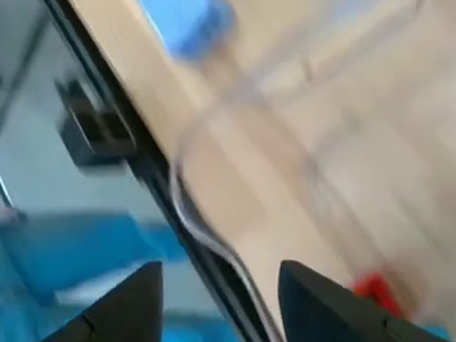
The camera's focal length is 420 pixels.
Horizontal and vertical move so the jaws point at the blue block at pixel (183, 3)?
A) 1.3 centimetres left; 8.4 centimetres up
B) 1.3 centimetres left; 8.4 centimetres down
A
what depth is the blue block at pixel (183, 3) at
A) 26.7 centimetres
B) 57.4 centimetres
A
